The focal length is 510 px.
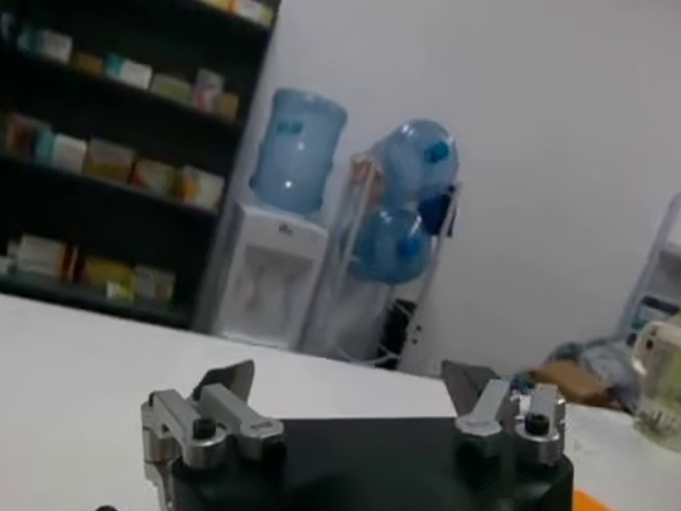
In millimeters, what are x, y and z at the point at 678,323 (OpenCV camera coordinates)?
(538, 108, 813)

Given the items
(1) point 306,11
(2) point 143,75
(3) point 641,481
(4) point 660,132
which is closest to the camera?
(3) point 641,481

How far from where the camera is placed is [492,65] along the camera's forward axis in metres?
2.096

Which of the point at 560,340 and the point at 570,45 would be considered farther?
the point at 560,340

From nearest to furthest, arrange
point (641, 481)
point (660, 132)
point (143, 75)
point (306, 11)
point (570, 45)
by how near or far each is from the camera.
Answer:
1. point (641, 481)
2. point (143, 75)
3. point (306, 11)
4. point (570, 45)
5. point (660, 132)

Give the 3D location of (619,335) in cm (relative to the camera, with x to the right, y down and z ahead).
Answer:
(139.0, 40.1, 254.8)

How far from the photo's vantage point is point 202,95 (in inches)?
66.43

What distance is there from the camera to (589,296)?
8.106 feet

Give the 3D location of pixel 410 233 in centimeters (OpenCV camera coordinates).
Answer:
(23.9, -7.6, 173.5)

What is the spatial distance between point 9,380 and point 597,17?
2.509 meters

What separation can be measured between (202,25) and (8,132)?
730 mm

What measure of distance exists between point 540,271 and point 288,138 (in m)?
1.392

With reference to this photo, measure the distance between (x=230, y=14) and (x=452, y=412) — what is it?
1.391m

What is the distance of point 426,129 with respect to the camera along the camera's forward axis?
1663 millimetres

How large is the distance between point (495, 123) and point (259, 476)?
2205mm

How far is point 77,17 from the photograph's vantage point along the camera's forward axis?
5.331 feet

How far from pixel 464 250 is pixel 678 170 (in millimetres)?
1181

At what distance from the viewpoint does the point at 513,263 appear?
2314 mm

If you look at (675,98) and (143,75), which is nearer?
(143,75)

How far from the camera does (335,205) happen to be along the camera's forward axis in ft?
6.605

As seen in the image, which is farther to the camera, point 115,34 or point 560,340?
point 560,340

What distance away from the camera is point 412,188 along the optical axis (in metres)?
1.713

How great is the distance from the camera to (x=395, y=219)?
71.05 inches
